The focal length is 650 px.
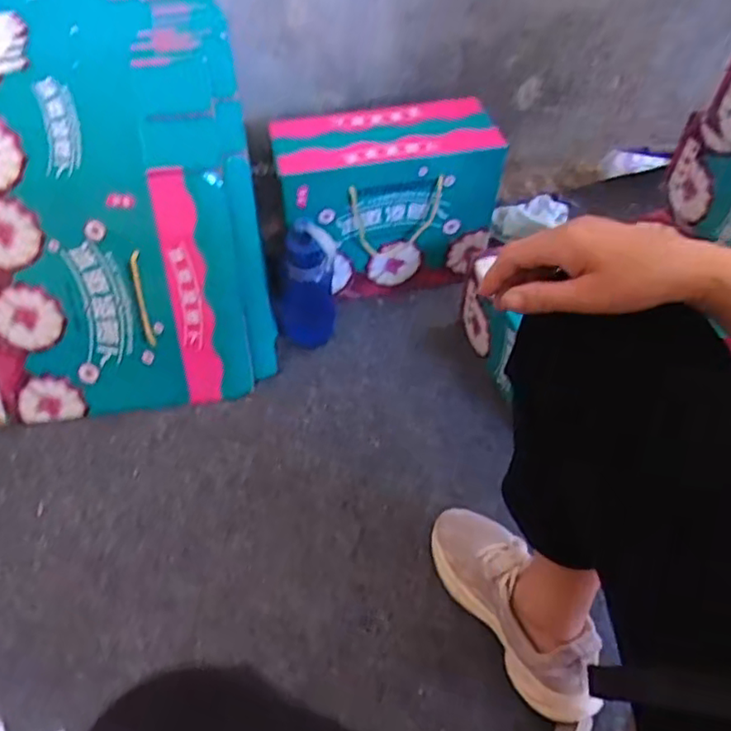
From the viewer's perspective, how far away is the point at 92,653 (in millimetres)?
737

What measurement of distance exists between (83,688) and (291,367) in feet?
1.675

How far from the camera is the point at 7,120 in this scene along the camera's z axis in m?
0.801

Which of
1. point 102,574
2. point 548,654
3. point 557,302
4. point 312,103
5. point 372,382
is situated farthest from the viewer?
point 312,103

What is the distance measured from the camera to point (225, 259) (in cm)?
91.5

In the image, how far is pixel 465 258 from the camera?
1107 millimetres

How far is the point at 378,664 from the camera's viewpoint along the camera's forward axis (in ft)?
2.403

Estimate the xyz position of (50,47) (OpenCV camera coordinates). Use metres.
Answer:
(-0.404, -0.408, 0.811)

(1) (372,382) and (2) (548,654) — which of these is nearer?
(2) (548,654)

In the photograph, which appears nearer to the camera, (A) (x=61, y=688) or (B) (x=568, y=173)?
(A) (x=61, y=688)

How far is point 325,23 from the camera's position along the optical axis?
1.046 meters

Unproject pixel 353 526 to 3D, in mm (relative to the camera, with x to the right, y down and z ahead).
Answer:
(-16, 209, 841)

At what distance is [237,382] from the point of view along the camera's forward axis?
97.2cm

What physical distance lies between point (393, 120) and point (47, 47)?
19.63 inches

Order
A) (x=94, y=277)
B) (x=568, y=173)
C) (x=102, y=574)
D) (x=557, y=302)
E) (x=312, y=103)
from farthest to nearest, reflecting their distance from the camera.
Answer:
(x=568, y=173) > (x=312, y=103) > (x=94, y=277) > (x=102, y=574) > (x=557, y=302)

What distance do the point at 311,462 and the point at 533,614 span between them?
0.358 m

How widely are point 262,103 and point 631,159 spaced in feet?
2.356

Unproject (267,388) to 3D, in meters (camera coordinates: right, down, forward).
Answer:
(-0.151, 0.035, 0.984)

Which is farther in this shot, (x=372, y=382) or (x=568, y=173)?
(x=568, y=173)

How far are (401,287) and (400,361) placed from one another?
0.160 metres

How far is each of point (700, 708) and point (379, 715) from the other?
388 mm

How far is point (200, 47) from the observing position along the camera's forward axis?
811 mm

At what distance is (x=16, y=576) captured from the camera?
789mm
